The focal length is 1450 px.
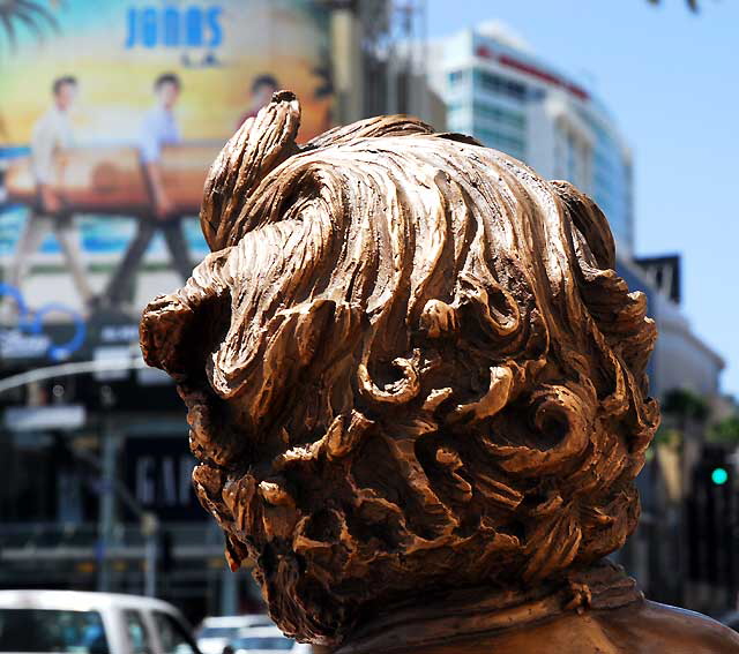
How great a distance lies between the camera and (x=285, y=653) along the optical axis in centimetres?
1792

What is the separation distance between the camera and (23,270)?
140 feet

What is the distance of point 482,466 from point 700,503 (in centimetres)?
6466

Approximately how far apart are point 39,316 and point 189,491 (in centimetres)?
677

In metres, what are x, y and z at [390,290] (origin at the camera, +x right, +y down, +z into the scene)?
(0.02, -0.03, 1.34)

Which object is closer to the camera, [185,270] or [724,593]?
[185,270]

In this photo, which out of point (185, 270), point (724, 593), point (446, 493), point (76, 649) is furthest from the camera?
point (724, 593)

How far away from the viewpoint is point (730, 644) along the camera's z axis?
4.74 ft

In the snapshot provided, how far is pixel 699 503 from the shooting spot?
210 feet

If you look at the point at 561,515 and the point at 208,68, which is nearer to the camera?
the point at 561,515

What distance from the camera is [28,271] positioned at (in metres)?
42.6

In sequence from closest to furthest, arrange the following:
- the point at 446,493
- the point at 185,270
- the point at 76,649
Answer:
the point at 446,493 → the point at 76,649 → the point at 185,270

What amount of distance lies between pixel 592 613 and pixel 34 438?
162 ft

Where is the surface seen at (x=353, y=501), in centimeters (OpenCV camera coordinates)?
(-1, 16, 131)

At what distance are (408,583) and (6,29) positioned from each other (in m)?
45.0

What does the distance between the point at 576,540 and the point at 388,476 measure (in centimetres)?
19

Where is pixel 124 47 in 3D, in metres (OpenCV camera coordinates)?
(-7.38, -8.40, 43.59)

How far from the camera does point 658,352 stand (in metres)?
68.2

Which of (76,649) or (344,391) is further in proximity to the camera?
(76,649)

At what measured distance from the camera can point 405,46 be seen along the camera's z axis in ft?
166

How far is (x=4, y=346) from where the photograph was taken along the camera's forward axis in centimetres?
4209

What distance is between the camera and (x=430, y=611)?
1.35 m

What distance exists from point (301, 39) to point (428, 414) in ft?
137
